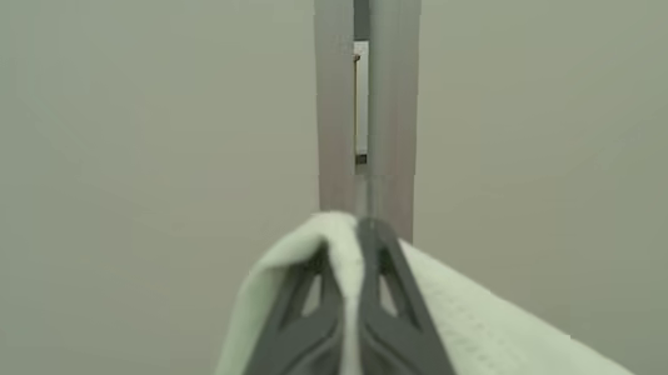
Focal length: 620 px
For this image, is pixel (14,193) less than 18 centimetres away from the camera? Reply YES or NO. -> NO
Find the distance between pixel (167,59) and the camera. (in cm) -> It's about 41.2 centimetres away.
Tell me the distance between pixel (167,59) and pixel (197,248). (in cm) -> Approximately 13.6 centimetres.
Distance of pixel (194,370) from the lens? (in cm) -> Its depth is about 46.9 centimetres.
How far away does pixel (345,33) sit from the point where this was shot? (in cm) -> Somewhere near 44.6 centimetres.
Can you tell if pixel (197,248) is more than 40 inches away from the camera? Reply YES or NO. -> NO
